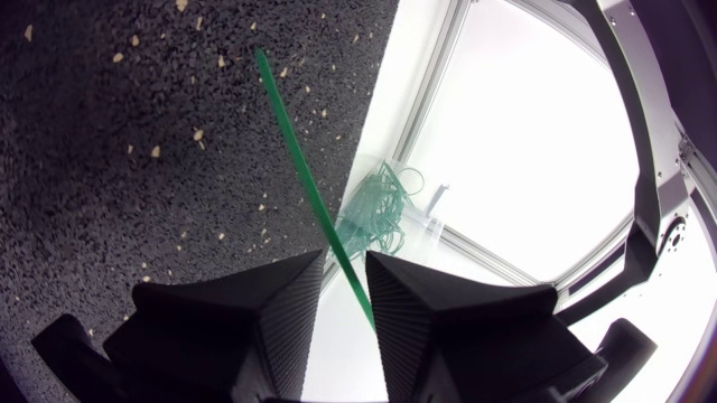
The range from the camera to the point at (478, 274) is 29.0 inches.
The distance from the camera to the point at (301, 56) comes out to 5.1 inches.
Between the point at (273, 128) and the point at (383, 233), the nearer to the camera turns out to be the point at (273, 128).
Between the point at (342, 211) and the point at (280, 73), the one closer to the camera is the point at (280, 73).
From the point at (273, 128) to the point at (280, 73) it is 1.4 inches.
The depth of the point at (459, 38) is 18.7 inches.
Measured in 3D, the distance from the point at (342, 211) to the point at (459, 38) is 18.6 inches.
